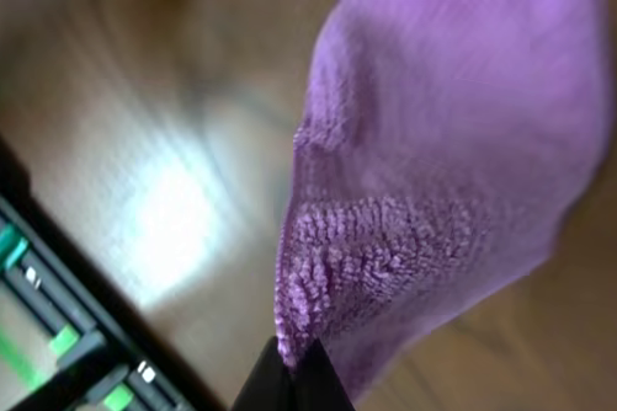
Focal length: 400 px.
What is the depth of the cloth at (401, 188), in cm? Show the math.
True span ≈ 17.7 cm
Opposite edges: (293, 172), (565, 212)
Span in pixels = √((565 - 293)² + (212 - 172)²) = 275 px
Depth = focal length × true span / span in pixels = 400 × 17.7 / 275 = 25.7 cm
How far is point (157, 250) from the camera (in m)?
0.312
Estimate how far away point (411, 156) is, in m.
0.252
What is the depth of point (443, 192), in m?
0.249
